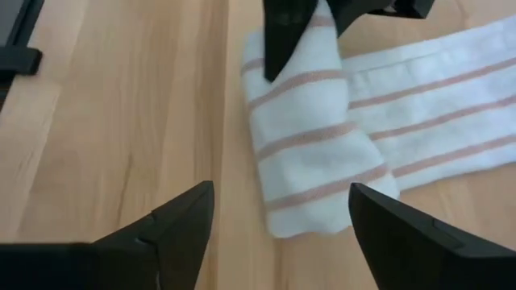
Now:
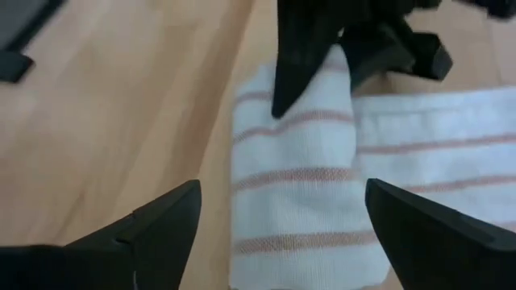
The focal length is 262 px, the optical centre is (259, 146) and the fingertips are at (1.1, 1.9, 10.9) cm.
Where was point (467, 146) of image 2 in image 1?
[446, 85]
